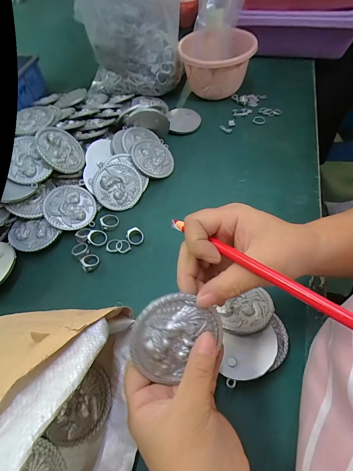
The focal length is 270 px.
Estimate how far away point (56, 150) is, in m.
0.404
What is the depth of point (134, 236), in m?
0.382
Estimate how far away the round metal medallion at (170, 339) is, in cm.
21.0
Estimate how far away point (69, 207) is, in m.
0.406
